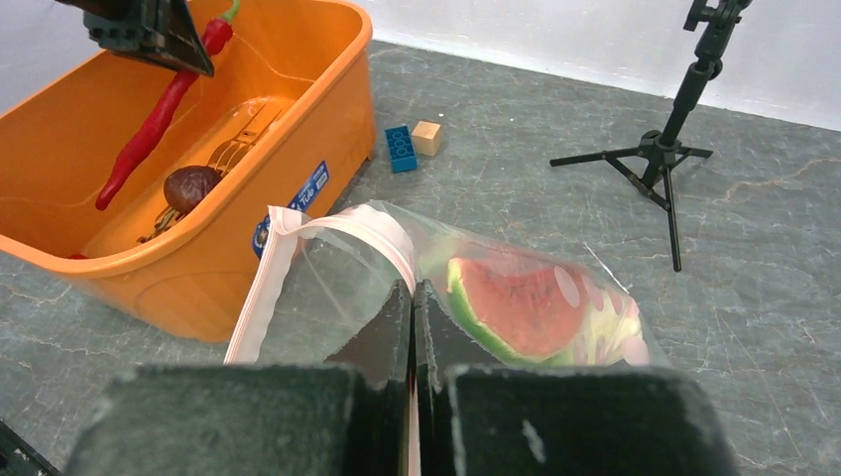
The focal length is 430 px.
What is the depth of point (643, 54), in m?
0.582
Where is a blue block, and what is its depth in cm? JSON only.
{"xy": [398, 138], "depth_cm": 54.0}
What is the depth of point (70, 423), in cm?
37.8
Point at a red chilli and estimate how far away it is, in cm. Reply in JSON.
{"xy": [217, 35], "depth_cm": 45.2}
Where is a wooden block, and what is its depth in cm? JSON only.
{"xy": [427, 134], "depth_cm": 52.9}
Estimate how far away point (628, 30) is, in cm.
56.9
